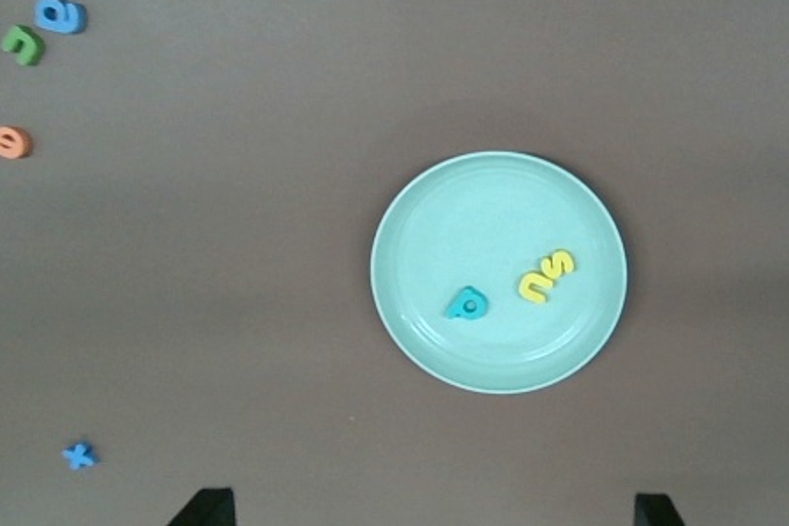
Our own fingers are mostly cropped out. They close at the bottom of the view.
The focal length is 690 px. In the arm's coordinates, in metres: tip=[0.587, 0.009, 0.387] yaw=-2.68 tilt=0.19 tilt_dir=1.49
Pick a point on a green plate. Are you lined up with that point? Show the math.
Green plate: at (475, 223)
Spot straight below the gripper: (517, 200)
Error right in the image ~ -0.033 m
Error up in the image ~ -0.019 m
Image right, in the arm's axes = (cos(yaw), sin(yaw)) = (cos(-2.68), sin(-2.68)) = (-0.895, -0.445)
Image up, in the arm's axes = (-sin(yaw), cos(yaw)) = (0.445, -0.895)
Move = error right * image right + error up * image up = -0.033 * (-0.895, -0.445) + (-0.019) * (0.445, -0.895) = (0.021, 0.032) m
New position = tip + move = (0.587, 0.009) + (0.021, 0.032) = (0.608, 0.041) m
Distance to move = sqrt(0.021**2 + 0.032**2) = 0.038 m
Lined up (within 0.02 m)? 0.038 >= 0.02, so no
